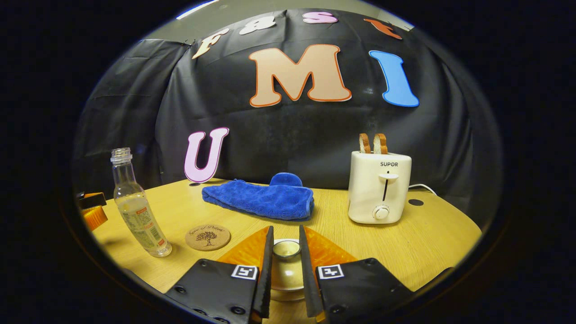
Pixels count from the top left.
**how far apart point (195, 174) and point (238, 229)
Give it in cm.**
About 52.7 centimeters.

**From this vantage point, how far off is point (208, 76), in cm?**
About 55.3 centimeters.

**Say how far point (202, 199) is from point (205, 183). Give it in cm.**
About 24.9 centimeters.

